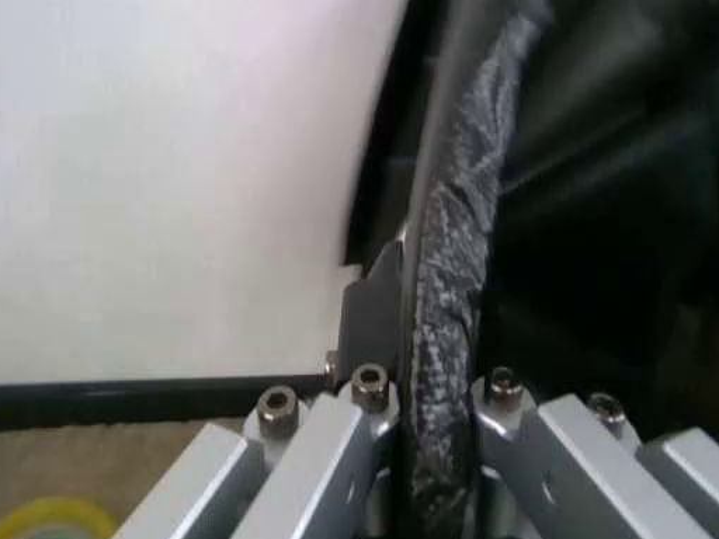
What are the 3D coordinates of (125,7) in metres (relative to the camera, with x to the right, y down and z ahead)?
(-0.141, -0.118, 0.275)

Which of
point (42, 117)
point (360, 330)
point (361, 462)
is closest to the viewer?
point (361, 462)

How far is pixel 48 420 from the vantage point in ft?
1.45

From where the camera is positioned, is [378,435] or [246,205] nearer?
[378,435]

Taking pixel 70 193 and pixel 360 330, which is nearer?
pixel 360 330

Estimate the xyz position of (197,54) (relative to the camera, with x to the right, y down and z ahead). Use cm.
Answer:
(-10.7, -10.7, 30.2)

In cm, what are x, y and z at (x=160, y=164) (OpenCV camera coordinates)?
(-14.7, -5.8, 33.8)

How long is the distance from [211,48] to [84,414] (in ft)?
1.04

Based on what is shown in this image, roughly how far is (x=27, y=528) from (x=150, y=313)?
0.527 feet

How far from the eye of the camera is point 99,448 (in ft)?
1.49

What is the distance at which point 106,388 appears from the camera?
0.45 metres

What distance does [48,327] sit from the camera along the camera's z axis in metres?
0.39

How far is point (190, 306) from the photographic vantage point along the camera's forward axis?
427 mm

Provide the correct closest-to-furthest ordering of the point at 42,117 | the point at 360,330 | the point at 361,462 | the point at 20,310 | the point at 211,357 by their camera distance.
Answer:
the point at 361,462 → the point at 360,330 → the point at 42,117 → the point at 20,310 → the point at 211,357

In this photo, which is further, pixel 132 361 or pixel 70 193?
pixel 132 361

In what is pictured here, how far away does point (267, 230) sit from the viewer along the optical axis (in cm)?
40.3

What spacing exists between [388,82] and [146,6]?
16.3 cm

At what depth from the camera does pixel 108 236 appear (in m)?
0.36

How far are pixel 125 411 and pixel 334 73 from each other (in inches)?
13.29

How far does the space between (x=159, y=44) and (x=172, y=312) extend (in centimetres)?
19.6

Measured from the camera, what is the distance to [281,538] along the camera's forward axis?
0.06 meters

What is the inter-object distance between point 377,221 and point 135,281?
0.21 m

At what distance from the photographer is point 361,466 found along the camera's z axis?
0.278ft
